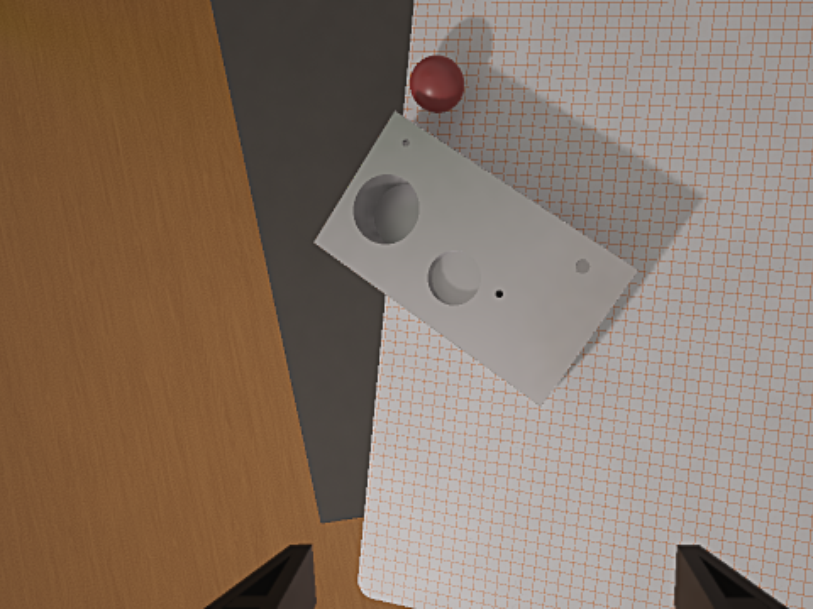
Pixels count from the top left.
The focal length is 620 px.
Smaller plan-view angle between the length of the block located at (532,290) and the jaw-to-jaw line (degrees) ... 35
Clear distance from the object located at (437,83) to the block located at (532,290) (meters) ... 0.014
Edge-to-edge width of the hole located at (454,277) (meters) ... 0.037
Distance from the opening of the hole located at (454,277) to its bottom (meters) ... 0.010
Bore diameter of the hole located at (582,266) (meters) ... 0.009
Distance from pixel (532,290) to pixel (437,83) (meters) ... 0.160
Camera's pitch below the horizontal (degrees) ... 71
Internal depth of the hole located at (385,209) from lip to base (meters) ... 0.039
